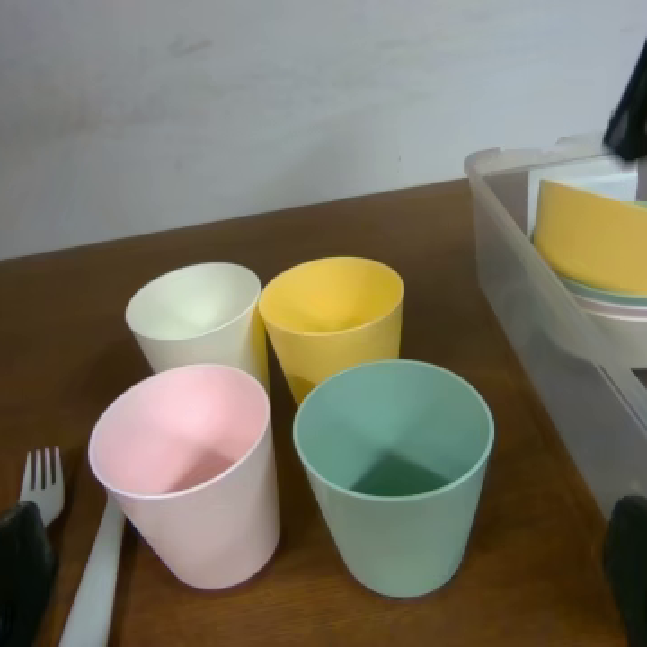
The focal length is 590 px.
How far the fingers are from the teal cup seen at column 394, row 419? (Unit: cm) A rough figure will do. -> 18 centimeters
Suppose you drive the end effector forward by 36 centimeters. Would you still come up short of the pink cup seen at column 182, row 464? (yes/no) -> no
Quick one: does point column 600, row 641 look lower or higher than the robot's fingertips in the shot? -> lower
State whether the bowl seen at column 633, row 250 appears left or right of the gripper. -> right
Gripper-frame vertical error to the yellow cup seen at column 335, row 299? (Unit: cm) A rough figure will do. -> 7 centimeters down
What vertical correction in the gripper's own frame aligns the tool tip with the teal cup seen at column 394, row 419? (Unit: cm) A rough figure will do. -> 8 centimeters down
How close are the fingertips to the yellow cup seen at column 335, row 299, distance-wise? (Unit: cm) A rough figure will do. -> 26 centimeters
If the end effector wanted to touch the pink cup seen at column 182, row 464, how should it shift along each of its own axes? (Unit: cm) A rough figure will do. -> 7 centimeters left, 12 centimeters down, 16 centimeters forward
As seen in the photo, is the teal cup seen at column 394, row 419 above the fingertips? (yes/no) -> yes
